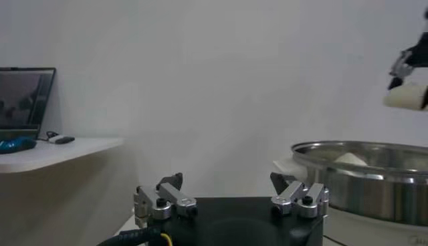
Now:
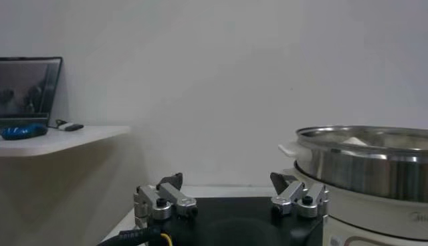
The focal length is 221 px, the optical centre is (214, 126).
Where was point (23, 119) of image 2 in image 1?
[12, 130]
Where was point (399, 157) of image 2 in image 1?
[396, 178]
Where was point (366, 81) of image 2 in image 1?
[361, 96]
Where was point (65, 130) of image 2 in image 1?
[55, 142]
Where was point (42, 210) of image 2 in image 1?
[29, 225]
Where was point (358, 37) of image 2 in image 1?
[352, 52]
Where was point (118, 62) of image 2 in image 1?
[113, 73]
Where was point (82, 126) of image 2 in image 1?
[73, 138]
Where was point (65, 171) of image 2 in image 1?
[55, 184]
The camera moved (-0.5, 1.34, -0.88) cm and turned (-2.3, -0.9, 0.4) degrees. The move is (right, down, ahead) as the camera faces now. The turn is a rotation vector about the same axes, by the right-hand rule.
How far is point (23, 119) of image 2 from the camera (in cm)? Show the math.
Same point in image 1: (12, 130)
Lens distortion: small
Without the rotation = (12, 130) rotated by (2.3, 0.9, -0.4) degrees = (18, 123)
Shift in x = 18 - 23 = -5 px, too small to triangulate
Estimated depth ≈ 67.2 cm
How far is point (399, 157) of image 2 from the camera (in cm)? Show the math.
Same point in image 1: (396, 178)
Lens distortion: small
Without the rotation = (396, 178) rotated by (2.3, 0.9, -0.4) degrees = (401, 168)
Shift in y = 168 - 157 = 11 px
Pixels from centre = 168 - 126 = 42 px
Depth = (focal length × move down - pixels from centre × move ahead) / shift = (221 × 1.34 - 42 × (-0.88)) / 11 = (296.14 - (-36.96)) / 11 = 333.1 / 11 = 30.3 cm
